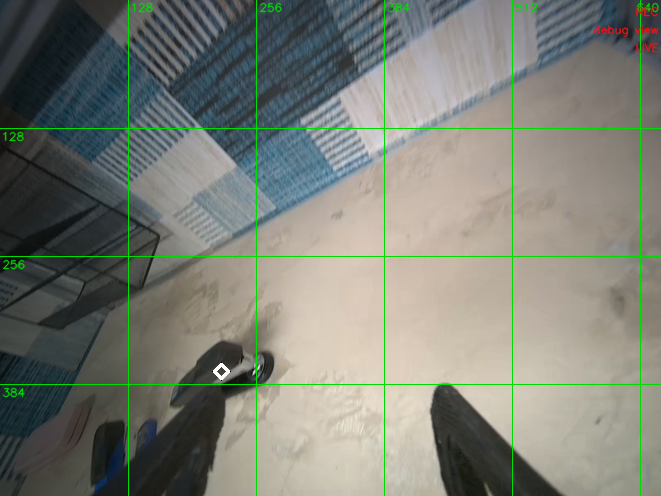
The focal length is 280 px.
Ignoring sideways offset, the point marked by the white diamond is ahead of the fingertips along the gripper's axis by 16.1 cm.
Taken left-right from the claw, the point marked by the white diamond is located 11.8 cm to the left.
